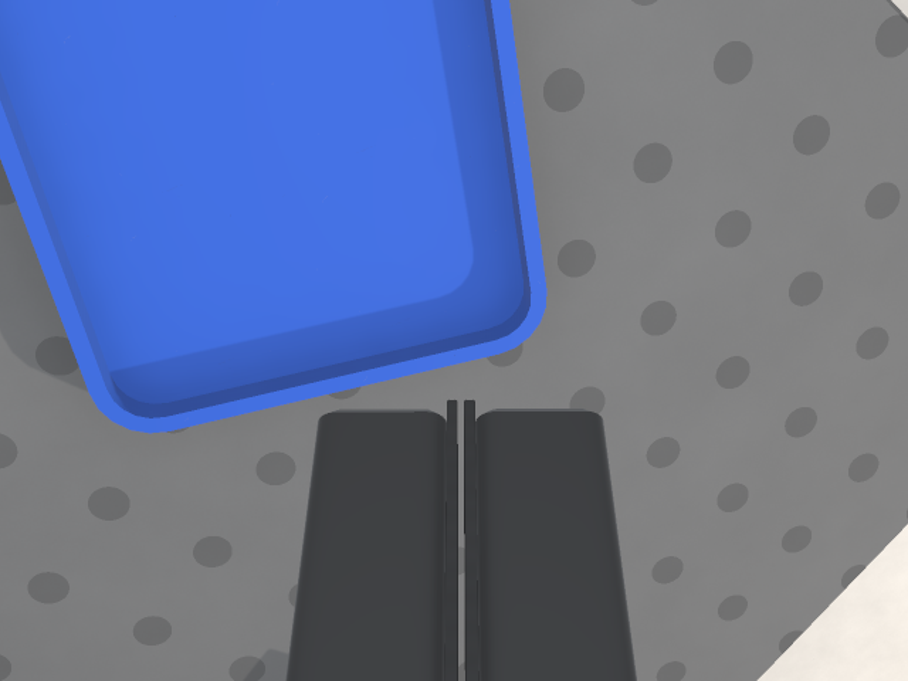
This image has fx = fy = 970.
Need the left-right offset of the tray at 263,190 wrt the fingertips. Answer in mm. Roughly is fine. Reply in plain English.
Just about 67 mm left.
How far across, left or right, is the surface at 842,345 from the jaws, in mm? Roughly is fine. Reply in plain English.
That's 155 mm right.
Suppose you drive the end effector forward by 460 mm. Would you still come up short of the tray? True or false?
false
How far does the surface at 834,46 sit to either side of the jaws, in mm? Roughly is fine. Reply in plain English.
Maybe 133 mm right.
fingertips to the surface at 834,46, forward component along the tool axis only, in mm? Roughly is fine. Reply in plain English.
246 mm in the pointing direction.
Along the approach axis only, how far from the fingertips to the surface at 842,345, in mm? Roughly is fine. Reply in plain English.
204 mm ahead.
